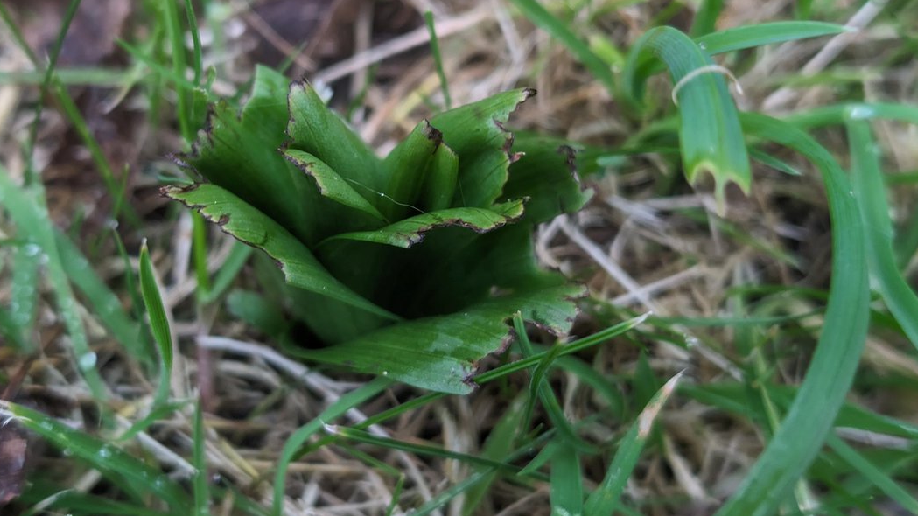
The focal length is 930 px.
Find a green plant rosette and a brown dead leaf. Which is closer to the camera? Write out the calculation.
Green plant rosette: pixel (390, 228), depth ≈ 13.0 cm
Brown dead leaf: pixel (318, 13), depth ≈ 20.5 cm
Depths: 13.0 < 20.5
Closer to the camera: green plant rosette
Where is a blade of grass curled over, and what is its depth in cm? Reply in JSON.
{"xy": [812, 387], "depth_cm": 12.2}
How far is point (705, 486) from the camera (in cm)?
16.7
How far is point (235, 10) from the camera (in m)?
0.208
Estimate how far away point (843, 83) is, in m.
0.197
